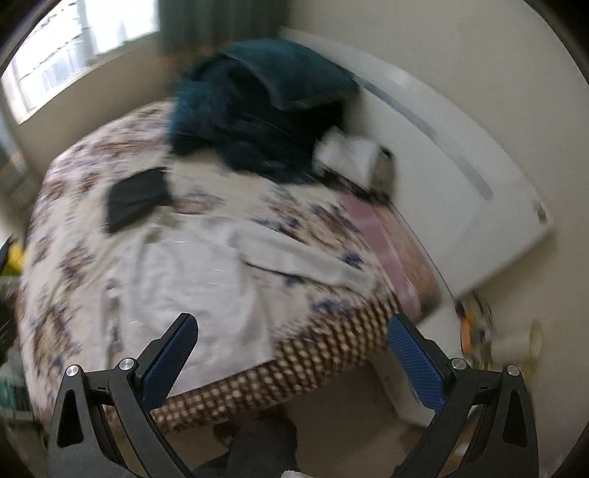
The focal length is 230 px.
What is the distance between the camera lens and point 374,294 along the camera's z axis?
2.190 ft

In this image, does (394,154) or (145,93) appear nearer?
(394,154)

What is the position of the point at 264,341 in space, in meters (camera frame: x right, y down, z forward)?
(-0.090, 0.241, 0.562)

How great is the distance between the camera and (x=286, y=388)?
0.528m

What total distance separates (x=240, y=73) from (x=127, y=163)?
668 mm

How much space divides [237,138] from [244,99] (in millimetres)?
189

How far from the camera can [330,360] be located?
0.580 meters

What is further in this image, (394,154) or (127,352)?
(394,154)

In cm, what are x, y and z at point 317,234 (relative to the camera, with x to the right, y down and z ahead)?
(6.7, -5.8, 75.4)

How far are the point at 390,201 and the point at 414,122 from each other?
34.3 centimetres

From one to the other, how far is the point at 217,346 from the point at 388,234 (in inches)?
27.05

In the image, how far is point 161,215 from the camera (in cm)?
68.9

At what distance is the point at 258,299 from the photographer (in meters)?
0.620

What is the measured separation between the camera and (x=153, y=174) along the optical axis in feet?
2.520

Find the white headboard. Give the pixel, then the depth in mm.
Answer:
(460,177), 531 mm

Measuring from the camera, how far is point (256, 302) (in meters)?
0.610

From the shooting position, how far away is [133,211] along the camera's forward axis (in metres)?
0.653
